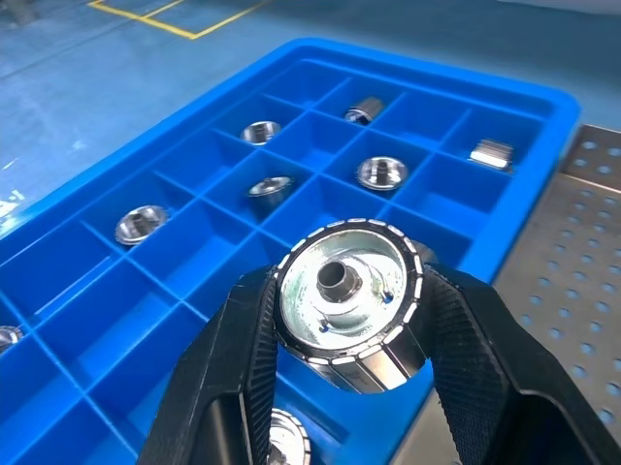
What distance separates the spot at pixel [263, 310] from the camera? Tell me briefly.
Maybe 79 mm.
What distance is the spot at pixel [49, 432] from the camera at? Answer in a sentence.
It's roughly 161 mm from the lens.
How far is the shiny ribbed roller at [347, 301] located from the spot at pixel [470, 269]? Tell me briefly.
About 109 mm apart.
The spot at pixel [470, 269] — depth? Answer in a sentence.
I'd estimate 173 mm.
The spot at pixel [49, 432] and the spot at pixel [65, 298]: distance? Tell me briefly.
Somewhere around 110 mm.
